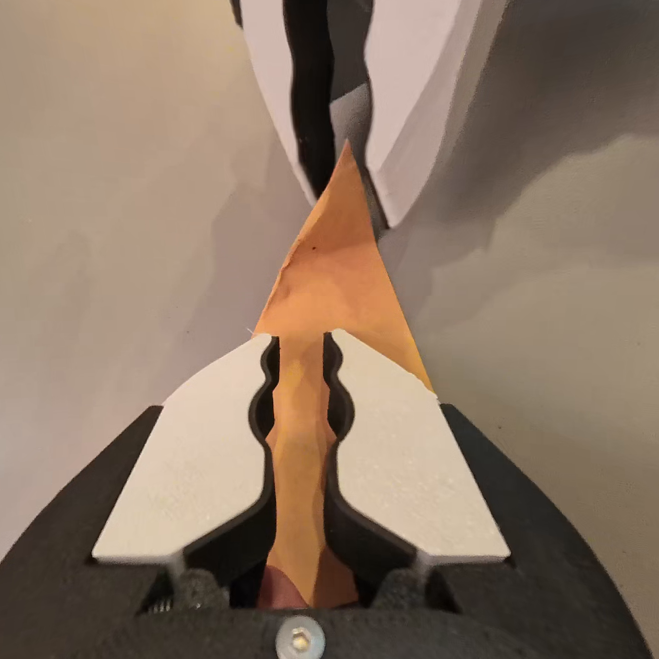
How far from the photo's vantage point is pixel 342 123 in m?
0.166

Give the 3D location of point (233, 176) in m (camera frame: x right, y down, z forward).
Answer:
(-0.042, -0.064, 0.173)

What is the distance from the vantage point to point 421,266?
14.6 cm

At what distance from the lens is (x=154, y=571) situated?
5.5 centimetres

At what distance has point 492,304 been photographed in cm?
13.8

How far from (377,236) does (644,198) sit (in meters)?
0.083

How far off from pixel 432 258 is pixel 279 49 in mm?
79

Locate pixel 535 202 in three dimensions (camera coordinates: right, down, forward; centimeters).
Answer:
(6.9, -4.1, 14.3)

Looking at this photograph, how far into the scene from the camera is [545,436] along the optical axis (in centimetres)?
12.5

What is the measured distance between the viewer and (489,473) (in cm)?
7.6

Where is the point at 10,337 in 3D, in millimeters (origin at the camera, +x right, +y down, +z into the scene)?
(-157, 5, 183)

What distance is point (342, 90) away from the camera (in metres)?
0.165

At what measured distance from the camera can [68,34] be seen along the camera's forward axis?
0.215 m

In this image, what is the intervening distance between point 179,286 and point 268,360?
7.8 centimetres

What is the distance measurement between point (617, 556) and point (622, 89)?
14.7 centimetres

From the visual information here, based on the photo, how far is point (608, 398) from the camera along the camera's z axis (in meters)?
0.124

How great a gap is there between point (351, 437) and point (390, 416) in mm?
12
